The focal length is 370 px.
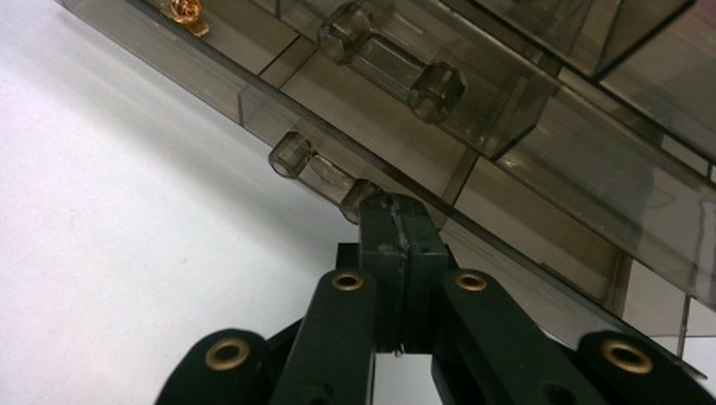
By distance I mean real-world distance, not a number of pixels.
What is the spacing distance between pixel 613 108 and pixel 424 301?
5.4 cm

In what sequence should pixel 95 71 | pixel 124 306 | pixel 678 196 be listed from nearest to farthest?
pixel 678 196 → pixel 124 306 → pixel 95 71

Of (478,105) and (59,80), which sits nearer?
(478,105)

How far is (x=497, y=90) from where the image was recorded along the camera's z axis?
8.3 cm

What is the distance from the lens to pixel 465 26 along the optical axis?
0.075 m

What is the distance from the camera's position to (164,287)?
104 mm

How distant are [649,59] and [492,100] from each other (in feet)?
0.096

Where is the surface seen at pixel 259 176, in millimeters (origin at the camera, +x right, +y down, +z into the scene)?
(-33, -9, 123)

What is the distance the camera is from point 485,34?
0.243 ft

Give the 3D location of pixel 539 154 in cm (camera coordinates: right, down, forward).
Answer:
(4.5, -1.2, 9.1)

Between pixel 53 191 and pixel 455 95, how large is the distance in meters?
0.116

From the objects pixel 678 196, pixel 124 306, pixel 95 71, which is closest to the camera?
pixel 678 196

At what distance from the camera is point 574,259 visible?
136 mm

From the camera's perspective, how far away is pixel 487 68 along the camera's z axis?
0.262 ft

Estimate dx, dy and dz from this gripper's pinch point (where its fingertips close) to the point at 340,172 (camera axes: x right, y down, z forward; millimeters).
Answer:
(-13, -14, -17)

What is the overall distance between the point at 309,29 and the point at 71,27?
0.303ft

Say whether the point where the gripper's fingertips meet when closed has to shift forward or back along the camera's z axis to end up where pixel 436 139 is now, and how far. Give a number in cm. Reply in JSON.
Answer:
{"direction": "forward", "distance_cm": 2.6}

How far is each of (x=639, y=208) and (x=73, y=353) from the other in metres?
0.146

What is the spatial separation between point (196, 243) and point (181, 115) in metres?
0.046

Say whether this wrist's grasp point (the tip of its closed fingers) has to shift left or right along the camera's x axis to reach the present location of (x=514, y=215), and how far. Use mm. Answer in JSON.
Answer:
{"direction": "right", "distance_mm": 49}

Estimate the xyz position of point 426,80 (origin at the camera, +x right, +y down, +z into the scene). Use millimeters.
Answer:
(16, -28, 84)

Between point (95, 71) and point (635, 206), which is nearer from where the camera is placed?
point (635, 206)

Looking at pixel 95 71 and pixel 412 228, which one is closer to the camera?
pixel 412 228

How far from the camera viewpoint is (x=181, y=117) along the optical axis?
0.124m

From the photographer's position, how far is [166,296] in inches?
4.08

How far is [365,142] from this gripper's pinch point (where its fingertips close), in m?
0.035

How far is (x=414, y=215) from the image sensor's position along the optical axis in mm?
86
